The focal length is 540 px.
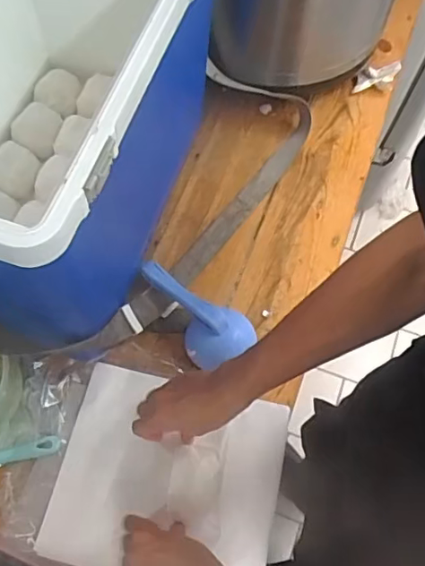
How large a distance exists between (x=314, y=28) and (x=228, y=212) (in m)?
0.289

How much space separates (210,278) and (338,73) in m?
0.404

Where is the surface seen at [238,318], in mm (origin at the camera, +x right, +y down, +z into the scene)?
(32, 48, 721)

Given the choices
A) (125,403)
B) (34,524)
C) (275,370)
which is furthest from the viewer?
(125,403)

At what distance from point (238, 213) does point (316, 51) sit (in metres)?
0.269

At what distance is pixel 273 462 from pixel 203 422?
13.3 cm

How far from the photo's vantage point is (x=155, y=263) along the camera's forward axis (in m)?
0.785

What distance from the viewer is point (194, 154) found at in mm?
880

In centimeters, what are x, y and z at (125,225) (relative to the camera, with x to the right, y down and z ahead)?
(-12.2, -7.9, 74.1)

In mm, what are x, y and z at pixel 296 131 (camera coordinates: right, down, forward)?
(135, -247, 913)

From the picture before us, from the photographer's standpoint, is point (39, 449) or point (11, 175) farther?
point (11, 175)

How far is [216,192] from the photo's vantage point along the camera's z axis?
864mm

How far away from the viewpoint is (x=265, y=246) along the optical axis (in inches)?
32.58

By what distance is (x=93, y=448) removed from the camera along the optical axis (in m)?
0.677

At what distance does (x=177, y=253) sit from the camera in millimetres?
807

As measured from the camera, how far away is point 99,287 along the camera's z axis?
0.724 metres

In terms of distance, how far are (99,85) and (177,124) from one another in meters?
0.175

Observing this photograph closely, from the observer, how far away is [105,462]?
2.215 feet

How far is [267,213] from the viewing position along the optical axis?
849mm

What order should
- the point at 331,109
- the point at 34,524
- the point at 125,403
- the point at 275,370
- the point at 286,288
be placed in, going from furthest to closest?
1. the point at 331,109
2. the point at 286,288
3. the point at 125,403
4. the point at 34,524
5. the point at 275,370

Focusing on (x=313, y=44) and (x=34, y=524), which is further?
(x=313, y=44)

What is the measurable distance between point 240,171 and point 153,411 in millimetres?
433

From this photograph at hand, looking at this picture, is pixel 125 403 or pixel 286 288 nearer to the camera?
pixel 125 403
